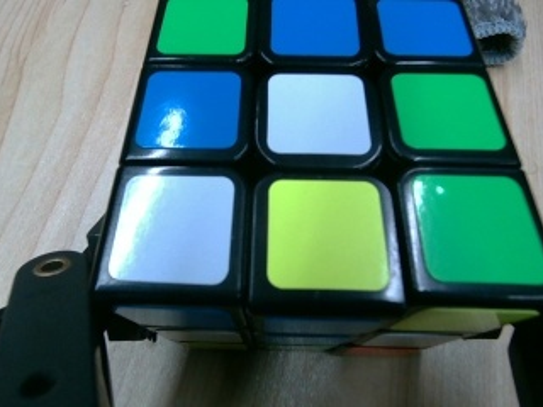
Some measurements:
Estimate the camera's range to the cube located at (321, 170). Use mm. Answer: The camera is separated from the cube located at (321, 170) by 58 millimeters.
Under 50 millimeters from the camera, the cloth located at (499, 26)? Reply YES or NO. Answer: NO
How far does the point at (492, 216) lie from the point of view of this shot in mm? Answer: The point at (492, 216) has a depth from the camera of 54 millimeters.
What is the Euclidean distance between the cloth located at (499, 26) and the point at (246, 105) in mm? Answer: The cloth located at (499, 26) and the point at (246, 105) sit about 111 millimeters from each other.
So which is further, the point at (397, 350) or the point at (343, 144)? Answer: In terms of distance to the camera, between the point at (397, 350) and the point at (343, 144) the larger belongs to the point at (397, 350).
Which lies at a shorter distance from the camera: the point at (513, 128) or the point at (474, 48)? Answer: Looking at the point at (513, 128) and the point at (474, 48), what sits nearer the lens is the point at (474, 48).
Can you tell how far the point at (246, 105) is from the camera in mm? Answer: The distance between the lens and the point at (246, 105) is 63 millimeters.
